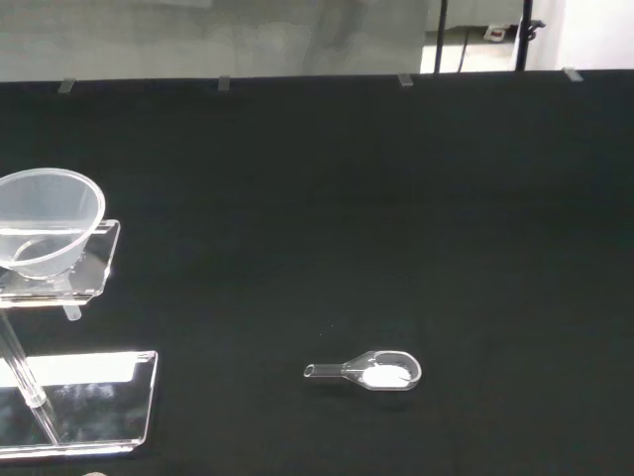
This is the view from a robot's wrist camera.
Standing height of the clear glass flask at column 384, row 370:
0.018 m
